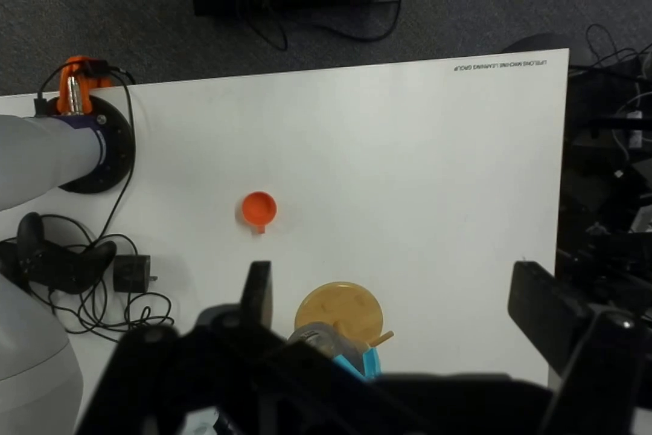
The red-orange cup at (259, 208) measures 6 cm across.
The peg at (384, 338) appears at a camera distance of 84 cm.
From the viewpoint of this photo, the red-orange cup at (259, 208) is 75 cm away.
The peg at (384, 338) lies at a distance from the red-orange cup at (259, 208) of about 34 cm.
